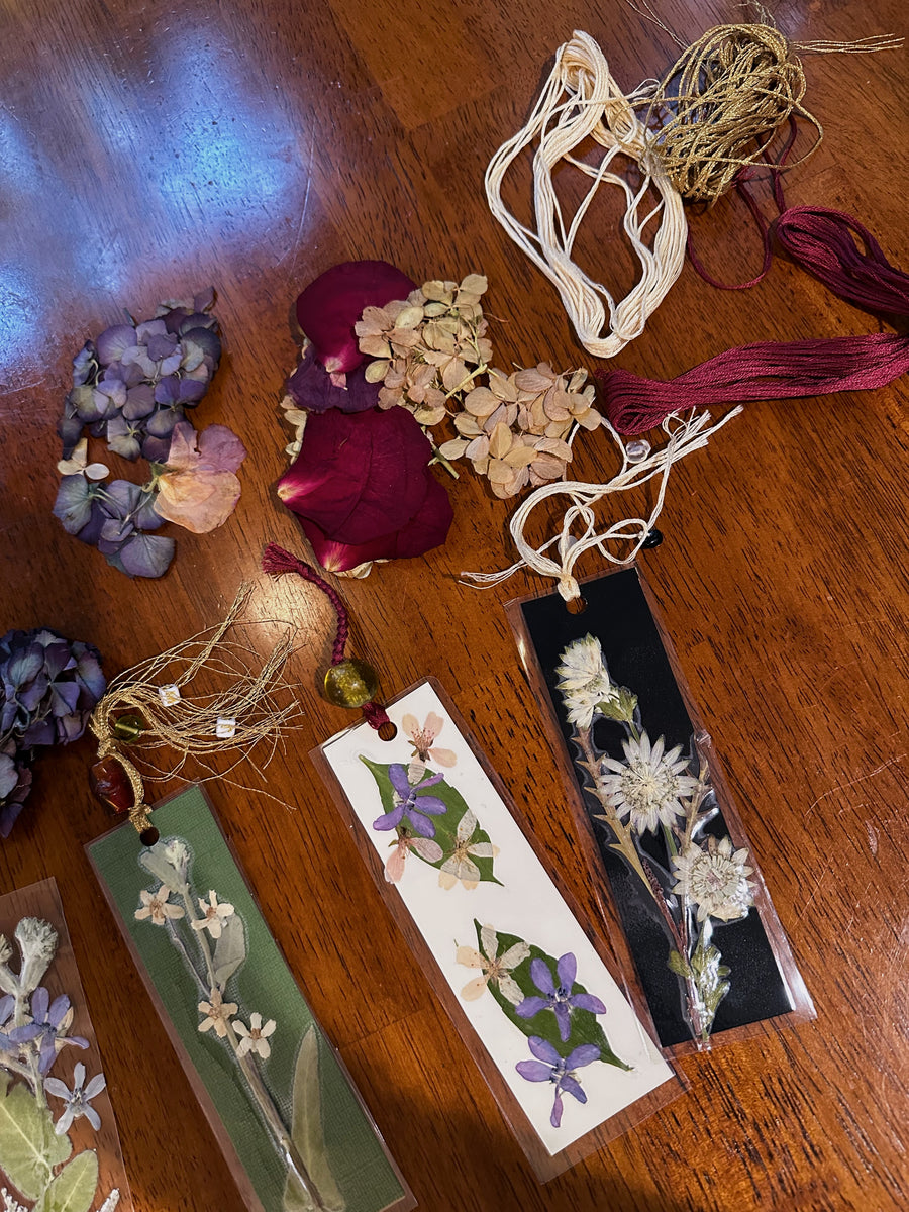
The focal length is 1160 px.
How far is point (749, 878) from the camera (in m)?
0.38
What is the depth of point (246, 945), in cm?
38.5
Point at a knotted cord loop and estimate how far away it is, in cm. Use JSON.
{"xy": [587, 514], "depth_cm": 39.3}
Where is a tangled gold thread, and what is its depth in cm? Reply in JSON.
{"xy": [200, 709], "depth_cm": 39.7}
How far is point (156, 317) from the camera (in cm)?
42.1
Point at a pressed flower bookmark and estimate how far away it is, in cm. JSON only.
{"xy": [495, 934], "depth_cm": 38.0}
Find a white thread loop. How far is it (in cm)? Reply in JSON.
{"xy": [552, 241], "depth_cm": 41.0}
